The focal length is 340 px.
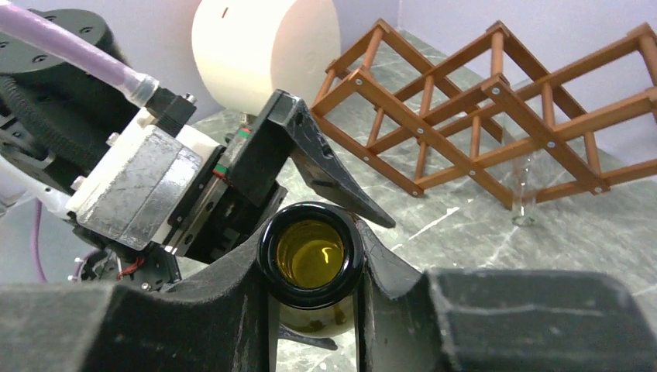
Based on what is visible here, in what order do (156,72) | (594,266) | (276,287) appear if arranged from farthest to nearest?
(156,72)
(594,266)
(276,287)

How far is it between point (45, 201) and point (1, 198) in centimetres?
39.5

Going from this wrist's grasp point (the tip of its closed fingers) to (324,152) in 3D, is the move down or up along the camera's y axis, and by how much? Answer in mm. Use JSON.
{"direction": "up", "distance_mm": 39}

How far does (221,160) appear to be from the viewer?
0.181 m

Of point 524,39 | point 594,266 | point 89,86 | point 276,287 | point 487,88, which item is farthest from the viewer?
point 524,39

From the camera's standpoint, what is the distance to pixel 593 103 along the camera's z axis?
1.803 ft

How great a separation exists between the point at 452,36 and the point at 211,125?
1.911 ft

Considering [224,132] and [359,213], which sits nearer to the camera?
[359,213]

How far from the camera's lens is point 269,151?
0.652ft

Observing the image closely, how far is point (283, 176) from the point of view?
2.057 feet

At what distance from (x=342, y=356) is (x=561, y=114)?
1.613 ft

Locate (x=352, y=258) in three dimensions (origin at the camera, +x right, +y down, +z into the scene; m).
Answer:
(0.005, 0.022, 0.102)

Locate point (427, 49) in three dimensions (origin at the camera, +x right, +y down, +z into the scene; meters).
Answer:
(0.226, -0.328, 0.817)

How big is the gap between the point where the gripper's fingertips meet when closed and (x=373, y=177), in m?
0.458

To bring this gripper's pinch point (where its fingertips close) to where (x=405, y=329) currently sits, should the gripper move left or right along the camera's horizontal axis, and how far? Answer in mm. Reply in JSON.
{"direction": "right", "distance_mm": 16}

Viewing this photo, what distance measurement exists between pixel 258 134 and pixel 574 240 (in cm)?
49.7

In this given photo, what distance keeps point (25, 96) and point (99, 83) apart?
3.0 centimetres

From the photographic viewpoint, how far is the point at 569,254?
46.7cm

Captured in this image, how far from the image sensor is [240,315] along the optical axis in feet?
0.256

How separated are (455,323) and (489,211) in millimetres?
543

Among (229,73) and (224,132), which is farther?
(224,132)

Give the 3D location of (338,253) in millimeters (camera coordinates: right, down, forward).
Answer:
(1, 24, 116)

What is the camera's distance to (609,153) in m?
0.560

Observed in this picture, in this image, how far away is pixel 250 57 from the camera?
52.5cm

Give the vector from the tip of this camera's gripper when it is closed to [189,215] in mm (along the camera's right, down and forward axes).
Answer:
(-71, -2, 28)

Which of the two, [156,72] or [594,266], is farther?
[156,72]

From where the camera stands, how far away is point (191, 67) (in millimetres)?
694
